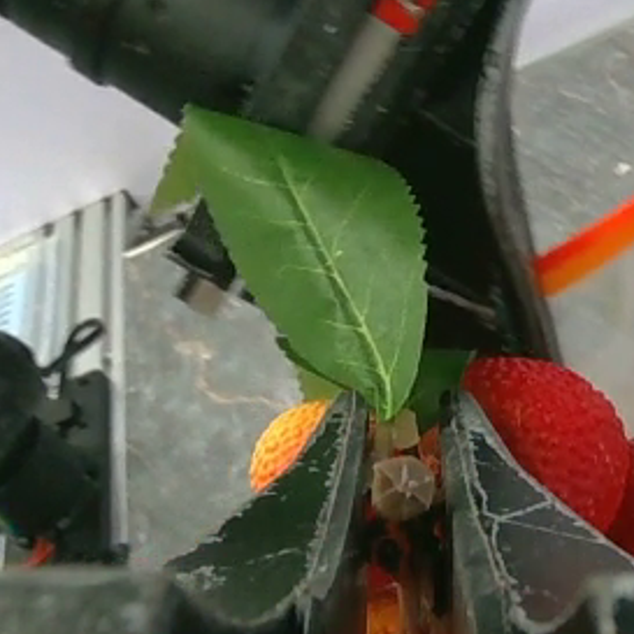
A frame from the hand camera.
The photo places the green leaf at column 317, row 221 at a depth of 6 in.
